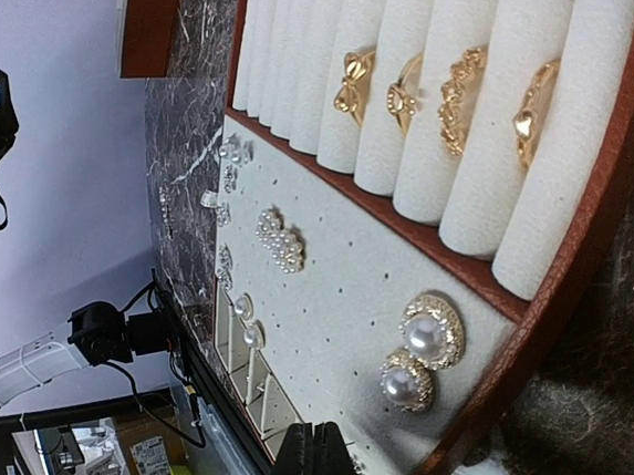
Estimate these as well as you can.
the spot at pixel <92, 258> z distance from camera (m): 0.649
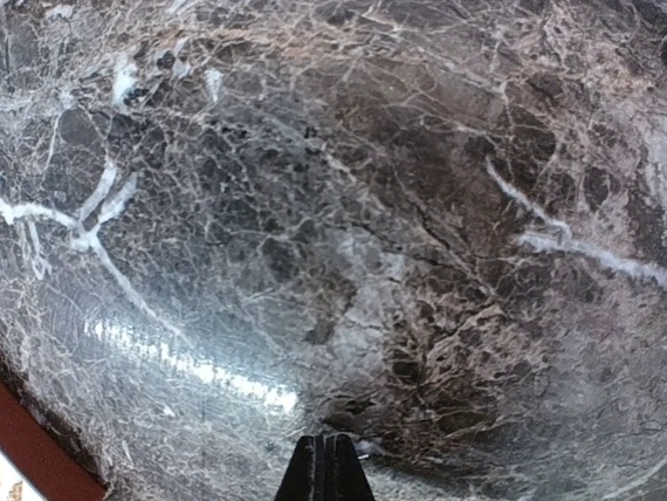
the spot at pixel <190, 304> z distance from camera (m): 0.102
